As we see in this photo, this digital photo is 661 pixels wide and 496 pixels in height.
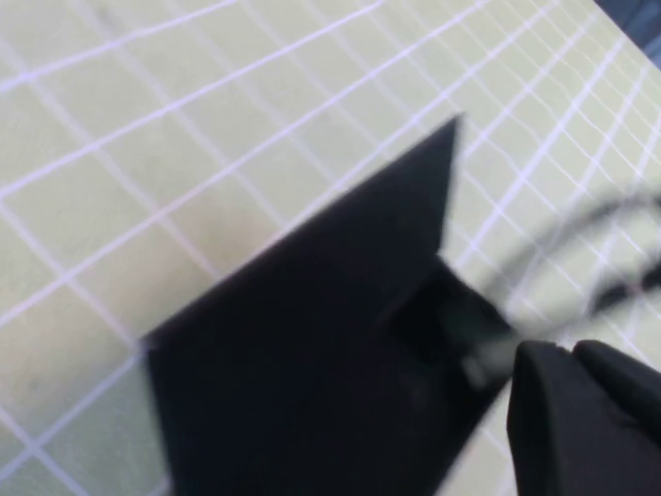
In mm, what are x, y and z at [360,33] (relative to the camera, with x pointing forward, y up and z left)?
(401, 142, -22)

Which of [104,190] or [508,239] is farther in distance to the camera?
[508,239]

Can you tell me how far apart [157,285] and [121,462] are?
67 millimetres

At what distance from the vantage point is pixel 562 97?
1.660 ft

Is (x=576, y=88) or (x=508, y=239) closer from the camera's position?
(x=508, y=239)

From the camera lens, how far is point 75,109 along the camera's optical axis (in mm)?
263

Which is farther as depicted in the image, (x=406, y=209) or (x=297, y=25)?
(x=297, y=25)

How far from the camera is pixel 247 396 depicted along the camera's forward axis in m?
0.195

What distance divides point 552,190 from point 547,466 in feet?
1.269

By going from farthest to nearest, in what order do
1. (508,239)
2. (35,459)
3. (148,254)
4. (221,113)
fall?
(508,239) → (221,113) → (148,254) → (35,459)

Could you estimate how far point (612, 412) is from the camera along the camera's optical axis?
96mm

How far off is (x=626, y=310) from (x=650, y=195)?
0.141m

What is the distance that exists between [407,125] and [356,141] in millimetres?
48

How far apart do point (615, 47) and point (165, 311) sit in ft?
1.846

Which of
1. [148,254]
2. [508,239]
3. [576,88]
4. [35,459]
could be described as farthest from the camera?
[576,88]

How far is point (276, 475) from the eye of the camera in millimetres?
222

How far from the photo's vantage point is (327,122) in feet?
1.125

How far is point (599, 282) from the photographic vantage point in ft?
1.318

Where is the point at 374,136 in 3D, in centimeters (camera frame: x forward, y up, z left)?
(35.9, 6.9, -2.7)

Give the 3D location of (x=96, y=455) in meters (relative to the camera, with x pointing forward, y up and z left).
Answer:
(0.208, -0.066, 0.076)

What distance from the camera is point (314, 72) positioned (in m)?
0.357

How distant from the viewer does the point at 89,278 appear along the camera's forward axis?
23.3 cm

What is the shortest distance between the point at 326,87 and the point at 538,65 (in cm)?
24.0
